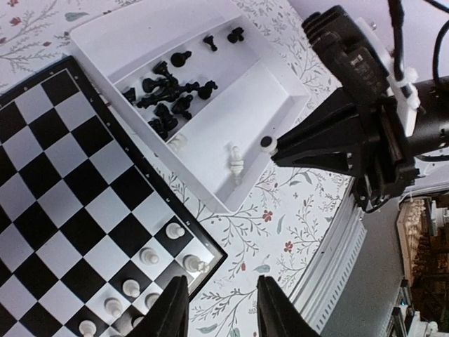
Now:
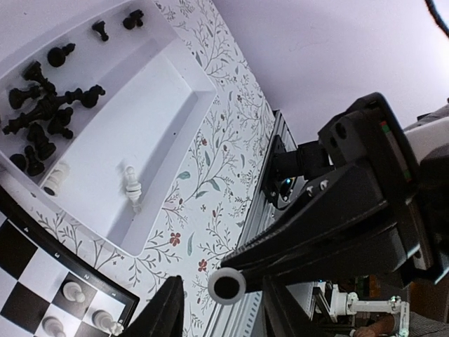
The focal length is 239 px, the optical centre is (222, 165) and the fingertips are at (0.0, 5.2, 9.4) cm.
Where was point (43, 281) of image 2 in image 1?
[151, 217]
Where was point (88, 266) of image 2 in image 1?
[191, 216]
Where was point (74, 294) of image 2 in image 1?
[175, 233]
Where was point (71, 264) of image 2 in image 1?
[178, 210]
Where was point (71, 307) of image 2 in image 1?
[168, 244]
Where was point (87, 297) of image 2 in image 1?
[184, 240]
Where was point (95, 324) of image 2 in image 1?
[185, 264]
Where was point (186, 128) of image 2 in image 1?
[283, 125]
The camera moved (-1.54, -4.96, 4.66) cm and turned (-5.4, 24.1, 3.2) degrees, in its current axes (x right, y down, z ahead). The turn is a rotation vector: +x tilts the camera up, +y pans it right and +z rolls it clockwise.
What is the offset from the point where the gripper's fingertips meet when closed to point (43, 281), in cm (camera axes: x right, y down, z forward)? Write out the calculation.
Match in image 1: (151, 217)
Lens distortion: too large to triangulate
Estimated depth ≈ 13.0 cm
Right of the camera ≈ -13.5 cm
Down from the camera ≈ 8.7 cm
Offset = (right, down, depth) - fingertips = (-13.5, 8.7, 13.0) - (0.0, 5.2, 9.4) = (-13.5, 3.5, 3.6) cm
Between the fingers? no
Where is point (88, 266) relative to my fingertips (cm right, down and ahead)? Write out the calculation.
Match in image 1: (191, 216)
Lens distortion: too large to triangulate
Estimated depth ≈ 16.6 cm
Right of the camera ≈ -11.2 cm
Down from the camera ≈ 8.5 cm
Offset = (right, down, depth) - fingertips = (-11.2, 8.5, 16.6) - (0.0, 5.2, 9.4) = (-11.2, 3.3, 7.2) cm
Between the fingers? no
